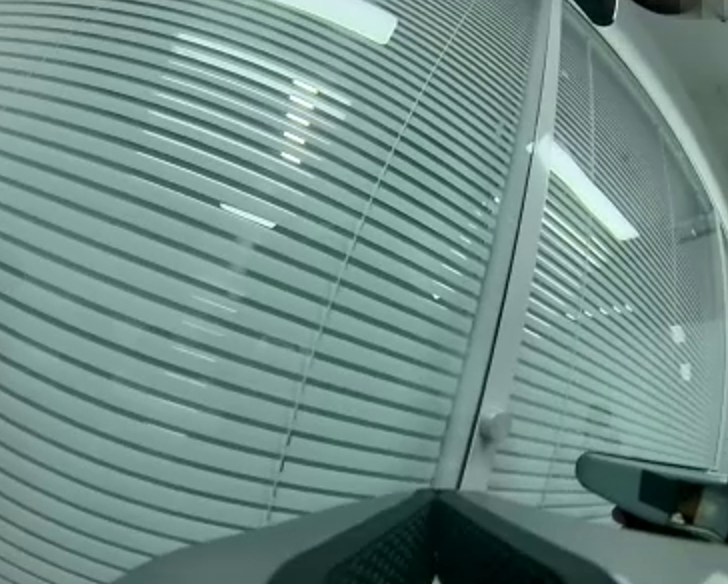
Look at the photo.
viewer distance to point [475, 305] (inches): 12.3
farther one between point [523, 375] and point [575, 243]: point [575, 243]
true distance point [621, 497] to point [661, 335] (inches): 23.9
